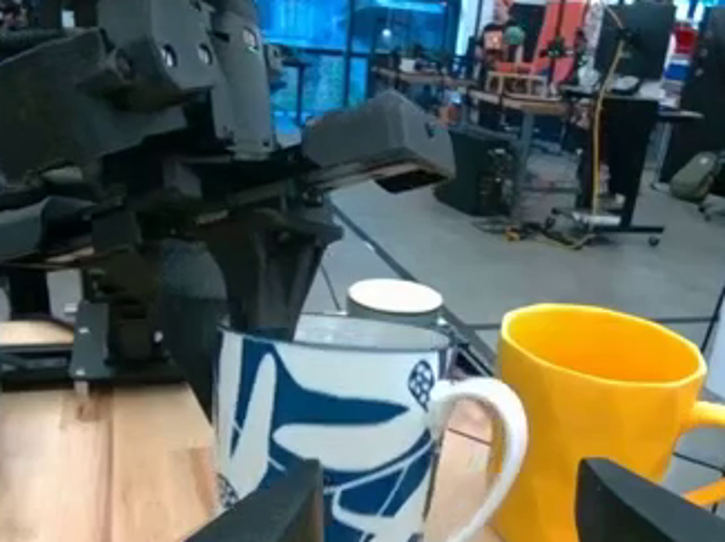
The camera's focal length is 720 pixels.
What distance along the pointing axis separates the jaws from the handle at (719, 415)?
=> 6.8 in.
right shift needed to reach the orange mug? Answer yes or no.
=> Yes.
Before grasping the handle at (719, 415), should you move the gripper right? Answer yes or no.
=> Yes.
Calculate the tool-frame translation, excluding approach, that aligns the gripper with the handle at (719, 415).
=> 4.9 in right, then 2.7 in down.
